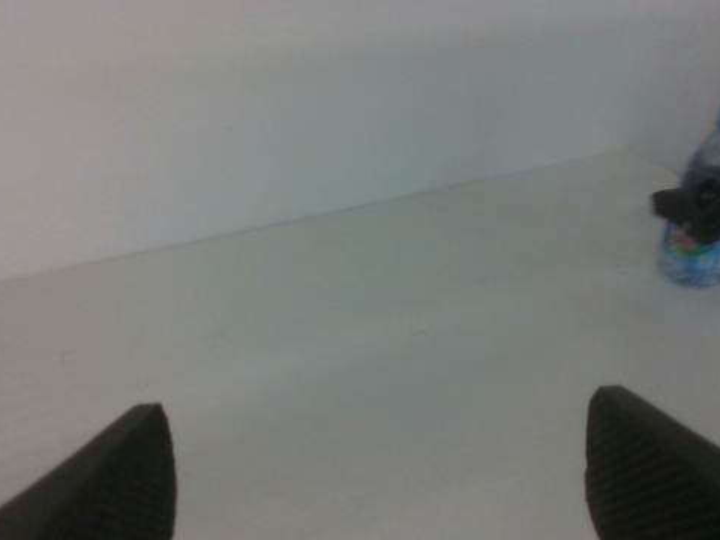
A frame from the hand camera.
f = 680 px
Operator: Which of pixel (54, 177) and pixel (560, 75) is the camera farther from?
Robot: Pixel (560, 75).
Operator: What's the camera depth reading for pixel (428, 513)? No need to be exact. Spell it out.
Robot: Forty-three centimetres.
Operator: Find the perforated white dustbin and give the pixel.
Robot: No perforated white dustbin visible.
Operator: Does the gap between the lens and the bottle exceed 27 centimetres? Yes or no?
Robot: Yes.
